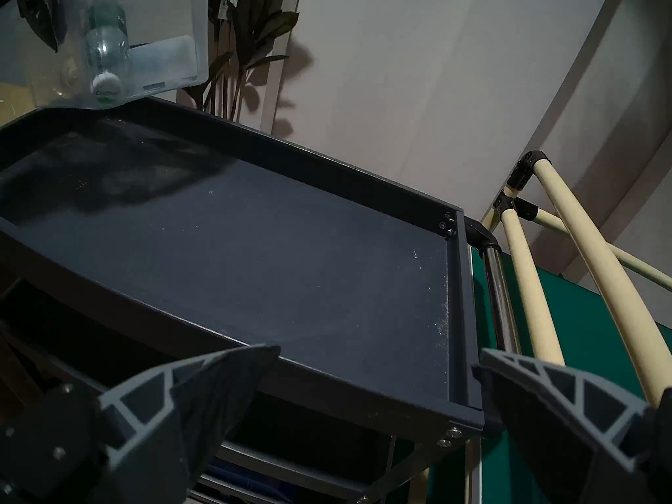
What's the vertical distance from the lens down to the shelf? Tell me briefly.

It's 26.8 cm up.

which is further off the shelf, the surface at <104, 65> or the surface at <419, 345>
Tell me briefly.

The surface at <104, 65> is higher.

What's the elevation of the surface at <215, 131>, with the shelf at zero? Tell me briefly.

It's 3.5 cm up.

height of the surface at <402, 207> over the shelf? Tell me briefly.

Its height is 2.3 cm.

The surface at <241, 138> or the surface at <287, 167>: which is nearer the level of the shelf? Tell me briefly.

It's the surface at <287, 167>.

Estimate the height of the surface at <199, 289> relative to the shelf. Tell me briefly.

Its height is 0.0 cm.

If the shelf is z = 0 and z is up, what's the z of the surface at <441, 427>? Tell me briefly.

It's 3.4 cm up.

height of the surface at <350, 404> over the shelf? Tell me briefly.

Its height is 2.5 cm.

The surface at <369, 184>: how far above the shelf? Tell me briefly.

Its height is 3.8 cm.

